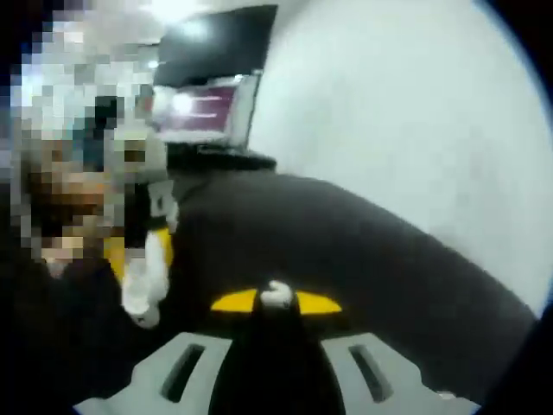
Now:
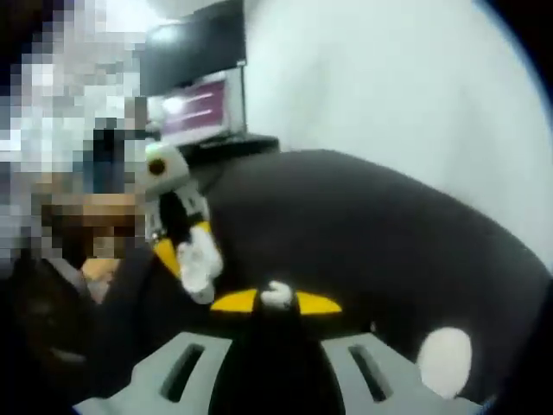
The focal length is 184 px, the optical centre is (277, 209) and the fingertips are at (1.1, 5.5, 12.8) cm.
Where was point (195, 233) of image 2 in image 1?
[149, 241]
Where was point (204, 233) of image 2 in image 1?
[158, 244]
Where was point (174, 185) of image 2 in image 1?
[148, 178]
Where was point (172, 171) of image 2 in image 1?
[148, 162]
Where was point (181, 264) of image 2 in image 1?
[126, 276]
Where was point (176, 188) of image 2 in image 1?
[149, 183]
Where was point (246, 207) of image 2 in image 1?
[224, 221]
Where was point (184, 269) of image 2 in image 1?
[128, 283]
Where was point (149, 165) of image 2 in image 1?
[124, 148]
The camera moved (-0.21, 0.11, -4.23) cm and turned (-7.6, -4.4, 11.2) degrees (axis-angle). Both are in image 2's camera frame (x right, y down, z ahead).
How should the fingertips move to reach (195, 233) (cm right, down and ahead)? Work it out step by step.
Match in image 1: (149, 241)
Lens distortion: too large to triangulate
Depth by eye ~ 15.0 cm
Right of the camera ~ -7.2 cm
Down from the camera ~ 2.1 cm
Offset = (right, down, depth) - fingertips = (-7.2, 2.1, 15.0) - (1.1, 5.5, 12.8) = (-8.3, -3.4, 2.2) cm
Between the fingers? no
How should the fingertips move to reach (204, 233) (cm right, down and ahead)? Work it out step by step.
Match in image 1: (158, 244)
Lens distortion: too large to triangulate
Depth by eye ~ 14.9 cm
Right of the camera ~ -6.3 cm
Down from the camera ~ 2.1 cm
Offset = (right, down, depth) - fingertips = (-6.3, 2.1, 14.9) - (1.1, 5.5, 12.8) = (-7.4, -3.4, 2.1) cm
Between the fingers? no
